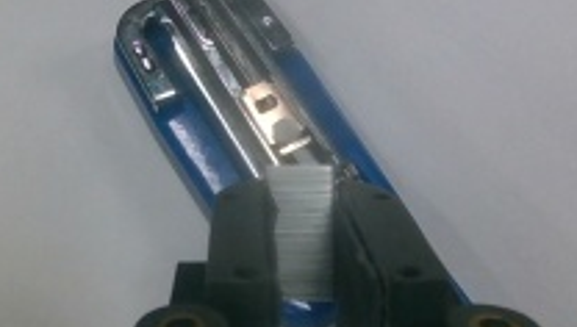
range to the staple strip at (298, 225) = 10 cm
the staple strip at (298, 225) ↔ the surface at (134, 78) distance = 13 cm
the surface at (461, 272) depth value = 18 cm
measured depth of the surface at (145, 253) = 18 cm
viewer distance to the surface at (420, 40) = 23 cm
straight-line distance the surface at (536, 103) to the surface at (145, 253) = 14 cm
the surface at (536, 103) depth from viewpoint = 21 cm
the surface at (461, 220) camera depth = 19 cm
